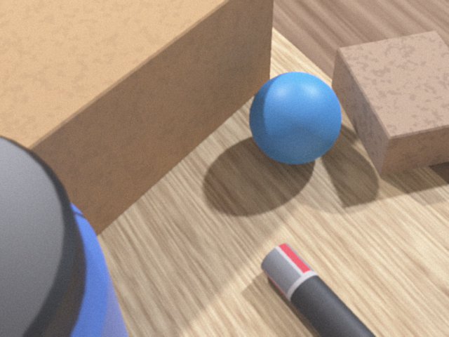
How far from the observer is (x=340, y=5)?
1.189 ft

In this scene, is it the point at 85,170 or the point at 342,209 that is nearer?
the point at 85,170

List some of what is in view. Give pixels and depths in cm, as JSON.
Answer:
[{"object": "ball", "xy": [295, 117], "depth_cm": 25.5}]

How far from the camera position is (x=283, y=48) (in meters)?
0.336

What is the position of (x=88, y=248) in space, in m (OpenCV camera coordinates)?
(-0.029, 0.017, 0.136)

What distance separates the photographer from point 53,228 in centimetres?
11.8

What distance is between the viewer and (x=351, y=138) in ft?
0.963

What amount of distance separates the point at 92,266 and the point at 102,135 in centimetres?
10.4

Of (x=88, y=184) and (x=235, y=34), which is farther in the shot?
(x=235, y=34)

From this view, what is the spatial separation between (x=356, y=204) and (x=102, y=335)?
0.538ft

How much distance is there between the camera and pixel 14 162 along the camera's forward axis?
5.07 inches

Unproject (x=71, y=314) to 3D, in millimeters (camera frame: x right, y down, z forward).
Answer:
(-28, 27, 116)

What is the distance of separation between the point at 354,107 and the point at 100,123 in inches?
4.82

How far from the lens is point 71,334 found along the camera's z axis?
0.118 m

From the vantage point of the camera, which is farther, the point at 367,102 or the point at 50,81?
the point at 367,102

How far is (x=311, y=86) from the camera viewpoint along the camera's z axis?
0.259 m

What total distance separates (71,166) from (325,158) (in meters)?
0.117

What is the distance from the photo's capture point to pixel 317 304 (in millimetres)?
224
